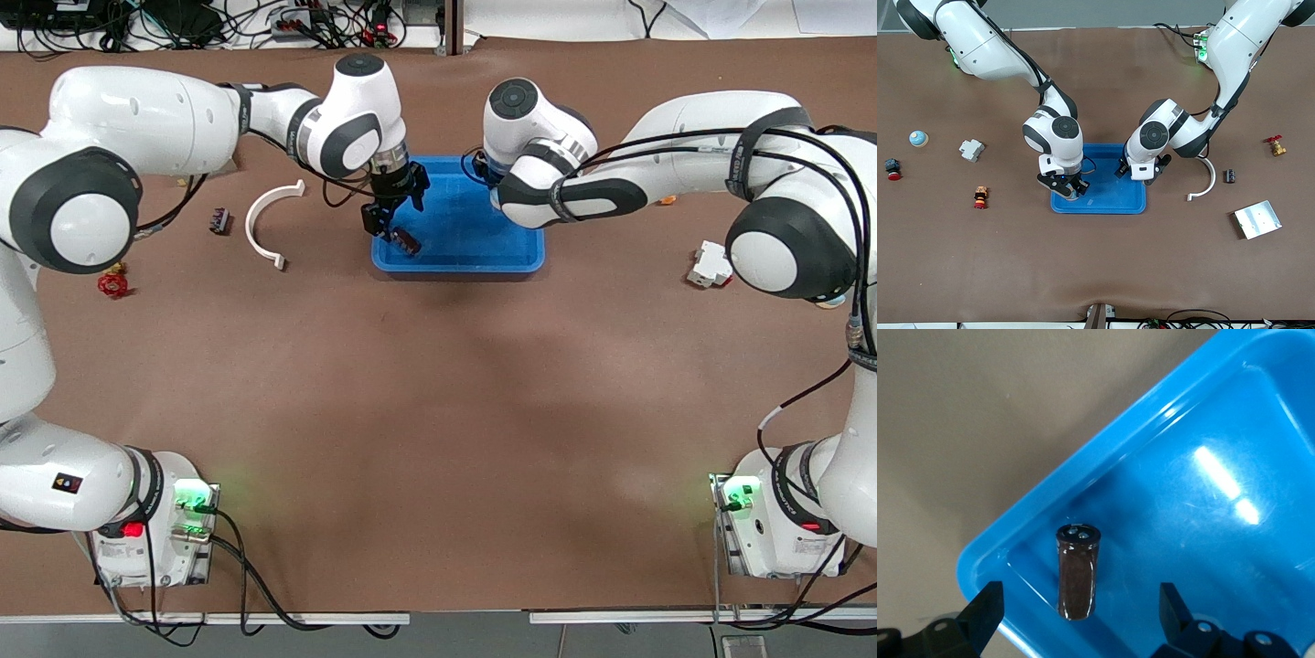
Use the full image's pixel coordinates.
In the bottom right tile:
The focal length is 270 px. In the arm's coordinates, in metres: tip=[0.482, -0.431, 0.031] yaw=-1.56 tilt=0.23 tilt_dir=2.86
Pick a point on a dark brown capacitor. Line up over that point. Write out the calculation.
Dark brown capacitor: pixel (1077, 573)
Going straight down, the gripper lands at: (1083, 587)
Offset right in the image ≈ -0.003 m
Offset up in the image ≈ 0.011 m
Image right, in the arm's axes = (cos(yaw), sin(yaw)) = (cos(-1.56), sin(-1.56)) = (0.011, -1.000)
Image up, in the arm's axes = (-sin(yaw), cos(yaw)) = (1.000, 0.011)
Move = offset right × image right + offset up × image up = -0.003 × (0.011, -1.000) + 0.011 × (1.000, 0.011) = (0.011, 0.003) m
New position = tip + move = (0.482, -0.431) + (0.011, 0.003) = (0.493, -0.428) m
Length of the move = √(0.011² + 0.003²) = 0.011 m
Already lined up (within 0.02 m)? 0.011 < 0.02, so yes
